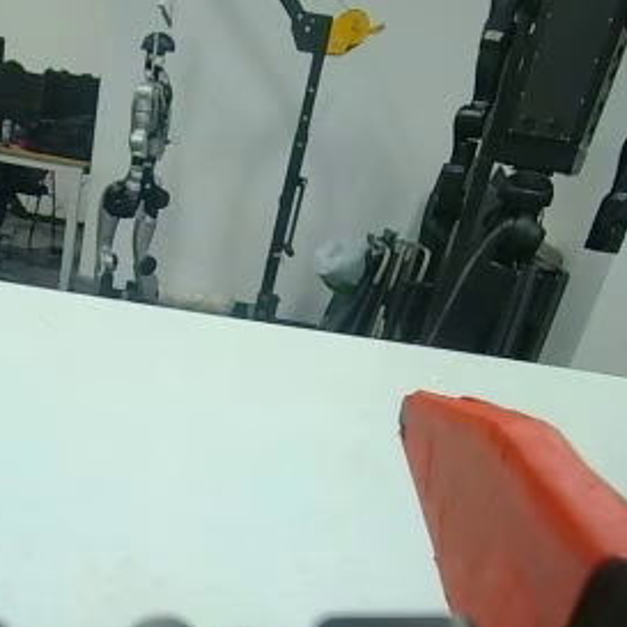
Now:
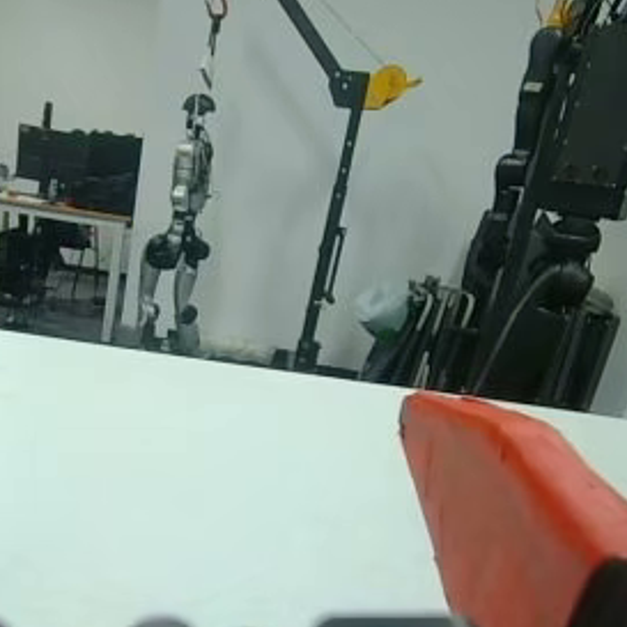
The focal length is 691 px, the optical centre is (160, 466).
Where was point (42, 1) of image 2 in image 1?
out of view
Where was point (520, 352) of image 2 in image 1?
[472, 305]
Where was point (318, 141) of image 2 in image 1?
[279, 86]
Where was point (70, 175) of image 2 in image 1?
[24, 116]
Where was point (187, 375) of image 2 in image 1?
[143, 324]
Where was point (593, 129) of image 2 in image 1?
[551, 82]
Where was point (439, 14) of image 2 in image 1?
out of view
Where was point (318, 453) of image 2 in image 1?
[272, 402]
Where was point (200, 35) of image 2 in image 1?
out of view
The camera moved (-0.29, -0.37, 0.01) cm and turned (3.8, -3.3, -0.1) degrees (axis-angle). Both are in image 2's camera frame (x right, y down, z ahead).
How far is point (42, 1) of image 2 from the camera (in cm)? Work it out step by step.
Match in image 1: out of view, so can't triangulate
Estimated depth: about 413.6 cm
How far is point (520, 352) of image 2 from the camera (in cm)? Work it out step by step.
Match in image 1: (472, 305)
Lens distortion: small
With the camera's turn undone = (472, 305) rotated by (-3.8, 3.3, 0.1) degrees = (517, 349)
Disparity in x = 517 - 520 = -3 px, too small to triangulate
Estimated depth: about 236.6 cm
